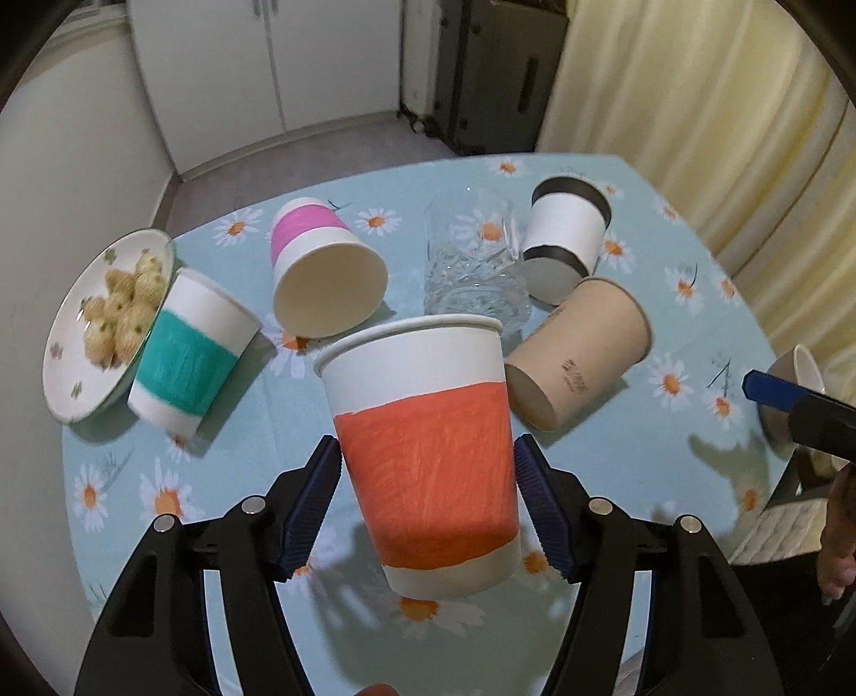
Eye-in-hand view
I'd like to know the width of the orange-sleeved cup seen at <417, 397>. It measures about 5.6 cm.
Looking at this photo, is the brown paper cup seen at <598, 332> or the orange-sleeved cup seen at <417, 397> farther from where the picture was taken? The brown paper cup is farther.
